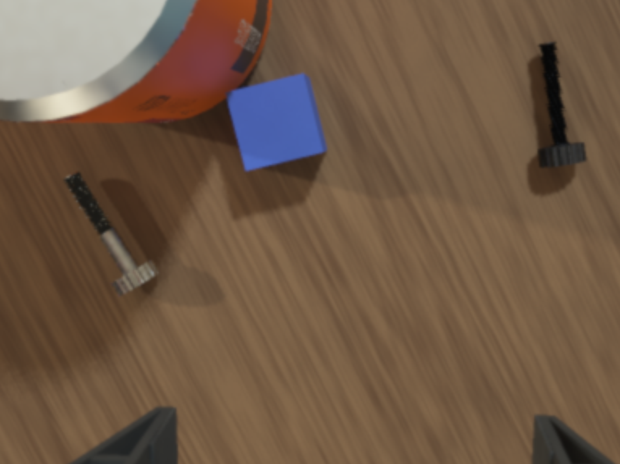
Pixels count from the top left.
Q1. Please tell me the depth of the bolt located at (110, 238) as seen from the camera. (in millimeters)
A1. 275

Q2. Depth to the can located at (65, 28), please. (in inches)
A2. 6.6

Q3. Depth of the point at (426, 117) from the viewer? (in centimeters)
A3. 27.3

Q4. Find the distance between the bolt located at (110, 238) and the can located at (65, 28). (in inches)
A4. 4.5

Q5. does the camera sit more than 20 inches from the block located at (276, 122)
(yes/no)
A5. No.

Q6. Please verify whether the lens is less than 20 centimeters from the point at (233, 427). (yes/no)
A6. No.

